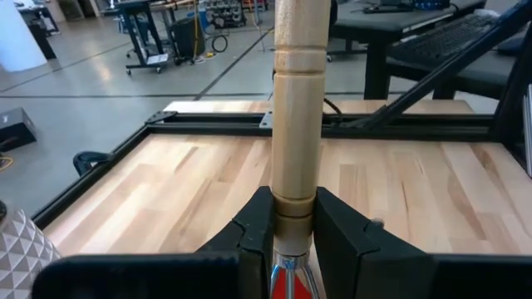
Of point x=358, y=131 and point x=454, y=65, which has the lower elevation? point x=358, y=131
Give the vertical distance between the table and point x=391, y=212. 0.0 inches
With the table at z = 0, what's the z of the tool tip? 8.6 inches
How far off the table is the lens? 11.7 inches
